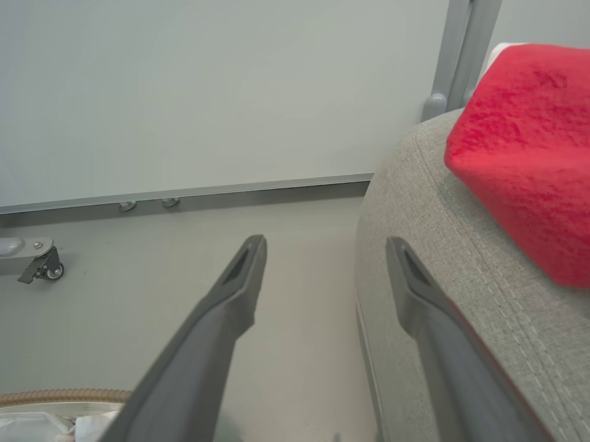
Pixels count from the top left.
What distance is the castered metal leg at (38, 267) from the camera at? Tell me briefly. Roughly 56.3 cm from the viewpoint.
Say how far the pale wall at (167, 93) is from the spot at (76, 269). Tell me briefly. approx 40.1 cm
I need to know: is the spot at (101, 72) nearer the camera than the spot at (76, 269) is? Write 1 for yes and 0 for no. 1
